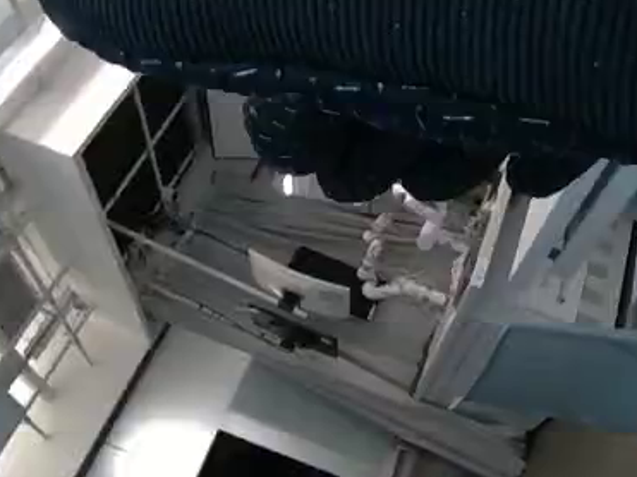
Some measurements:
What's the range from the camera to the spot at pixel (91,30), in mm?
About 93 millimeters from the camera.
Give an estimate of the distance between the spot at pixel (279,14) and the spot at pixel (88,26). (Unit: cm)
They're about 2.8 centimeters apart.
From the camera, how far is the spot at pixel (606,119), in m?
Roughly 0.071 meters from the viewpoint.
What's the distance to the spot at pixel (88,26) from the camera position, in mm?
93 millimeters, roughly.
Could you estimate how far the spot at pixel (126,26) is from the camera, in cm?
It's roughly 9.0 centimeters from the lens.
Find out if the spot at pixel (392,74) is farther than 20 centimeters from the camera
no
